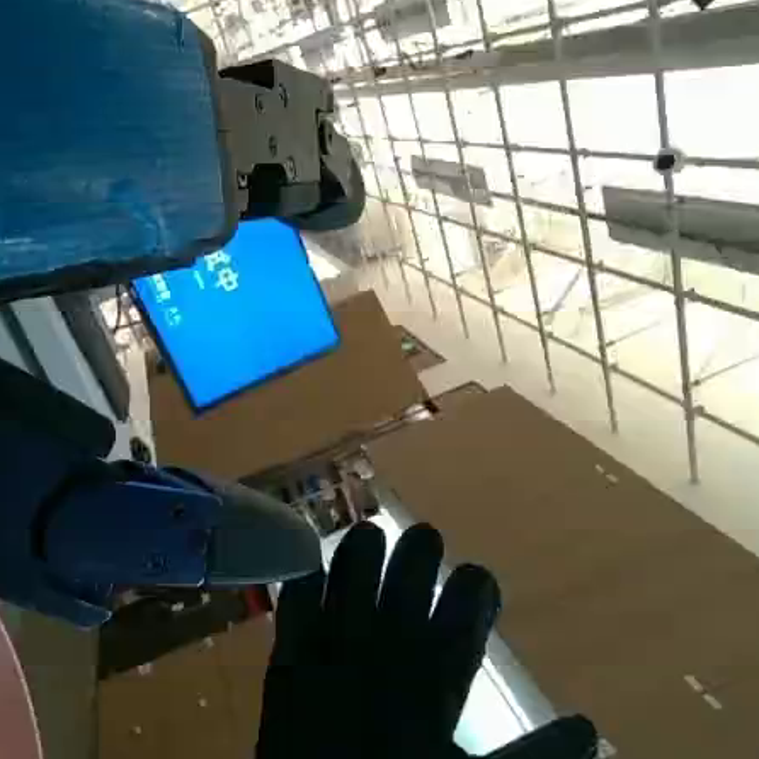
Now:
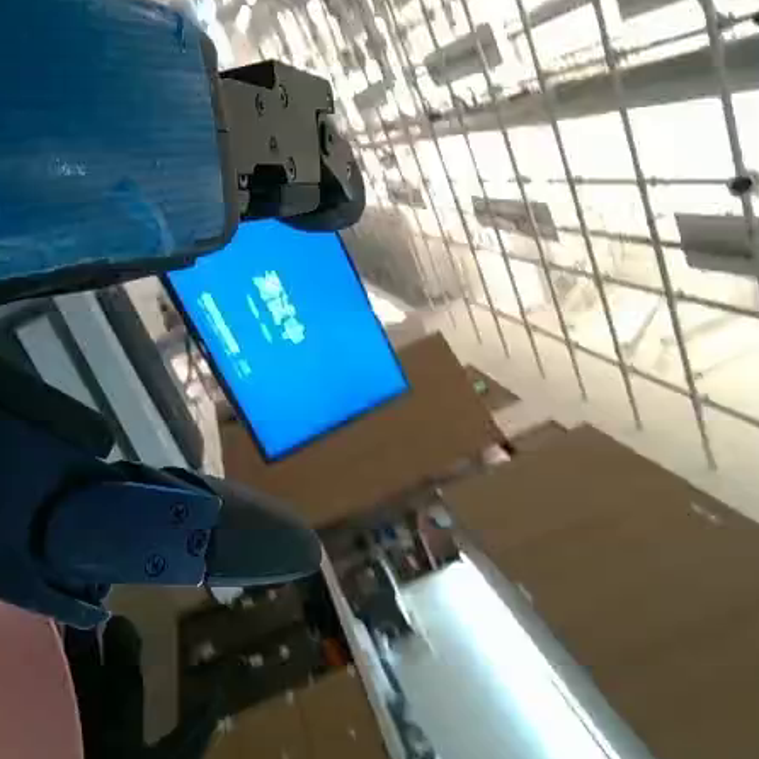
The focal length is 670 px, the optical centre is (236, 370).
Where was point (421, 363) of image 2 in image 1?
[353, 321]
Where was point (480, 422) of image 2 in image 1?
[407, 382]
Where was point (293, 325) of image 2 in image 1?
[227, 273]
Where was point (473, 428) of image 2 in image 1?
[400, 386]
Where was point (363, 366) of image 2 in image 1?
[296, 320]
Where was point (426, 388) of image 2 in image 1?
[356, 345]
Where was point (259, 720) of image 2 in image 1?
[178, 665]
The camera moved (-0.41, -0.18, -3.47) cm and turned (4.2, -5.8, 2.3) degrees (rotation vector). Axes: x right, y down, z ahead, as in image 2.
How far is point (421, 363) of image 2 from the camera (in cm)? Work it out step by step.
Match in image 1: (353, 321)
Lens distortion: small
With the camera's turn undone = (353, 321) rotated by (-4.2, 5.8, -2.3) degrees = (423, 364)
Shift in x = 423 - 421 = 2 px, too small to triangulate
Estimated depth ≈ 439.5 cm
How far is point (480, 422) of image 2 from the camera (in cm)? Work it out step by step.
Match in image 1: (407, 382)
Lens distortion: small
With the camera's turn undone = (407, 382) rotated by (-4.2, 5.8, -2.3) degrees = (484, 424)
Shift in x = 484 - 480 = 4 px, too small to triangulate
Estimated depth ≈ 407.5 cm
